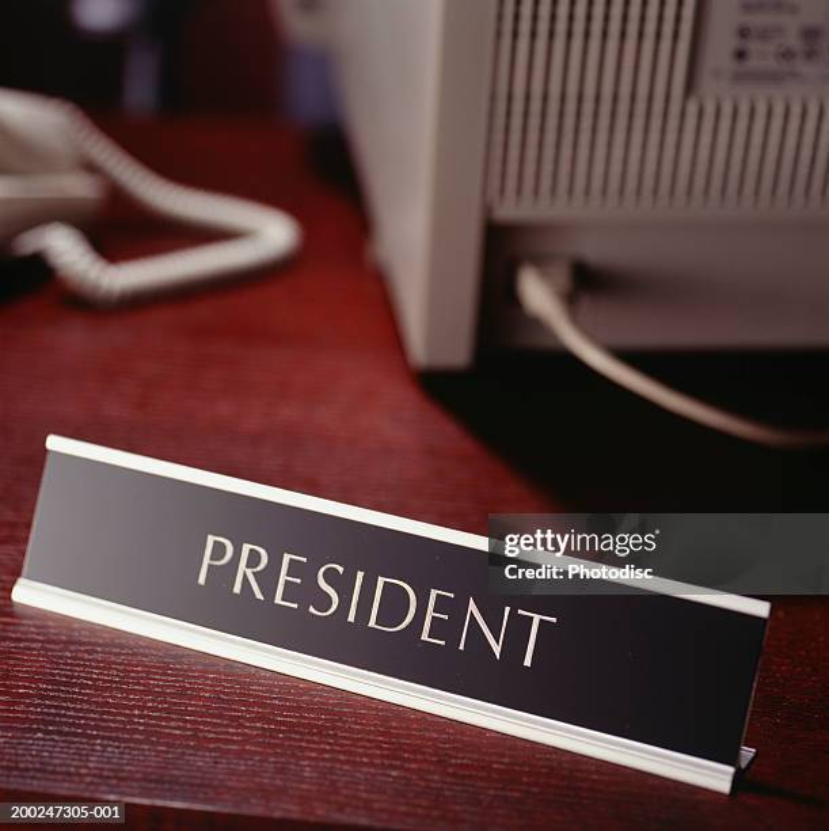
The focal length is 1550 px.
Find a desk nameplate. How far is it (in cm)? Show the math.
Pixel: (392, 610)
Edges: (40, 518), (745, 708)
Apparent span = √((745 - 40)² + (708 - 518)²) = 730 px
Real span ≈ 20.6 cm
Depth = focal length · real span / apparent span = 1550 · 20.6 / 730 = 43.7 cm
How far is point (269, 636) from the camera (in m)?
0.45
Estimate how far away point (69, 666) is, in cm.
45.5
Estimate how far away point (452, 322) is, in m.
0.60
